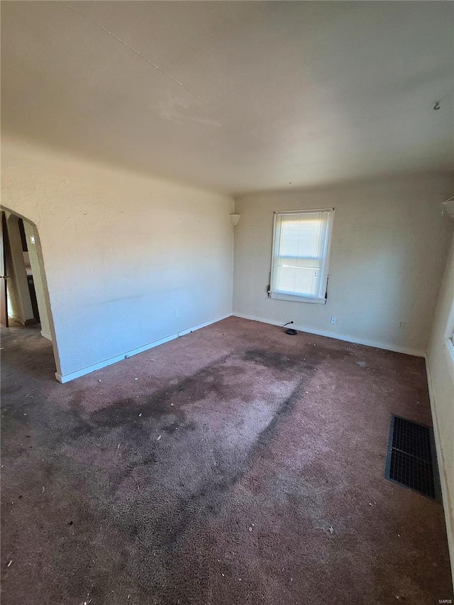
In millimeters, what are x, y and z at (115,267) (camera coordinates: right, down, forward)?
(-1349, -422, 3010)

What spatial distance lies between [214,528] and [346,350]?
291 centimetres

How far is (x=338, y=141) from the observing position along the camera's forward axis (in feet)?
6.47

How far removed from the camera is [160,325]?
12.1 feet

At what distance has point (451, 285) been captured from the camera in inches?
100

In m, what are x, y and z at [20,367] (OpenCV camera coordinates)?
(-2.47, 0.77, 2.97)

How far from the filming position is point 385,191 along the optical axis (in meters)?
3.29

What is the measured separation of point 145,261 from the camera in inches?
131

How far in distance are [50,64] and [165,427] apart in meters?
2.35

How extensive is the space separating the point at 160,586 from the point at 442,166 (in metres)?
4.00

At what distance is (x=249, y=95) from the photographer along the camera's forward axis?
4.47 ft

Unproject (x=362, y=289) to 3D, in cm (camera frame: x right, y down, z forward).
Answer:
(200, -19, 365)

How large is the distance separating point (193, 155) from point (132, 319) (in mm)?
2098

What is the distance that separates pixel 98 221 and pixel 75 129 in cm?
108

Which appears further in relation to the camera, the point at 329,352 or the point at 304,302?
the point at 304,302

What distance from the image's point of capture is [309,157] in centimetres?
234

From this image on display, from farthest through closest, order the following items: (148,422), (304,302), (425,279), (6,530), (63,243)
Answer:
(304,302)
(425,279)
(63,243)
(148,422)
(6,530)

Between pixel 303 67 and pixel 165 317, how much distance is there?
10.4 ft

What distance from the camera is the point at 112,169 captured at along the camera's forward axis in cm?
277

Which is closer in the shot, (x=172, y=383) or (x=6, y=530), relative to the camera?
(x=6, y=530)

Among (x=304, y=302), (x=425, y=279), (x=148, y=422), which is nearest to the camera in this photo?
(x=148, y=422)

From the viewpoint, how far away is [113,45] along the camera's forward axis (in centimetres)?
104
